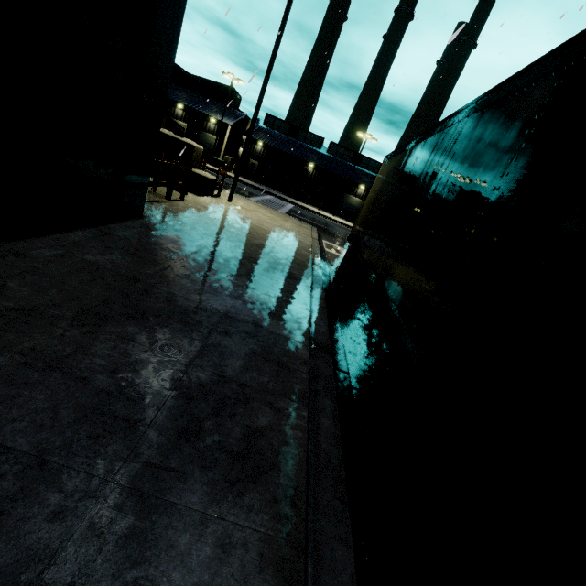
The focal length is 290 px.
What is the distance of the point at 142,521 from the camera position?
5.35 feet

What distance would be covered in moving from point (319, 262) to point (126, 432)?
7.83 metres

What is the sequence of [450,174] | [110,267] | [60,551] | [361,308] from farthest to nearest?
[361,308], [110,267], [450,174], [60,551]

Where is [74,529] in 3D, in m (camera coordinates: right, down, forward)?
(-1.11, 1.21, 1.49)

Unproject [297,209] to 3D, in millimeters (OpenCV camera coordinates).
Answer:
(412, -8368, 29266)

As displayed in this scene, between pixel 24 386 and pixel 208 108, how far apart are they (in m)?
45.8

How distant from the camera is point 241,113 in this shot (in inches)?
1663

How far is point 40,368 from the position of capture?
2240 mm

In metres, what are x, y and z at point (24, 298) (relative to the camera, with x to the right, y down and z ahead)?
(-2.61, 0.06, 2.85)

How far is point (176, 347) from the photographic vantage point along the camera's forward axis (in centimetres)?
306

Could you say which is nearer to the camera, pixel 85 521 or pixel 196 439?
pixel 85 521

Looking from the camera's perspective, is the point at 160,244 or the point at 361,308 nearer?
the point at 160,244

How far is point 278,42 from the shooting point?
1174 centimetres

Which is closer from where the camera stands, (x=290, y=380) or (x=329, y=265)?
(x=290, y=380)

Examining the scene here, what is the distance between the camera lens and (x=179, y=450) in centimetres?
208

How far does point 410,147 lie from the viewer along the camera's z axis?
638cm

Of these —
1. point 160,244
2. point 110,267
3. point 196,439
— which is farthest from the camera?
point 160,244

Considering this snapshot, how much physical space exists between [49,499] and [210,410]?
1105 mm

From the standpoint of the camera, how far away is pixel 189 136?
44.0 metres

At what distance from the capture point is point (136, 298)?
361cm

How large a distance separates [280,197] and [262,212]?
19.0 meters

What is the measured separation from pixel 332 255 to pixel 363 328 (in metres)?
7.11

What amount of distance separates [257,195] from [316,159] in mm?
23886
